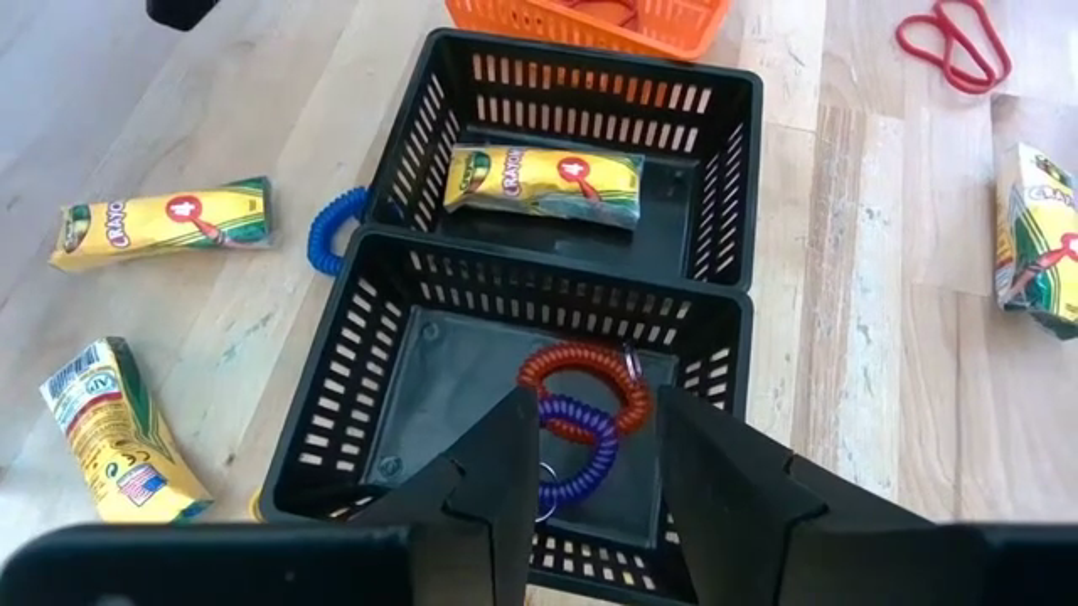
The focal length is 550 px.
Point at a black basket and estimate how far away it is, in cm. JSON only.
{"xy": [502, 91], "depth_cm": 27.2}
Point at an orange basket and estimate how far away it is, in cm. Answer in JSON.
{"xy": [590, 31], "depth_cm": 25.6}
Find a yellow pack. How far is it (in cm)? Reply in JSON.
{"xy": [147, 489], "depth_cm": 20.5}
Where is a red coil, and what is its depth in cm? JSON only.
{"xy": [566, 356], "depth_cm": 23.9}
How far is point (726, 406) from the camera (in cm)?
19.6
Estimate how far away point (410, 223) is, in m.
0.25
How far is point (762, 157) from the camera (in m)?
0.29
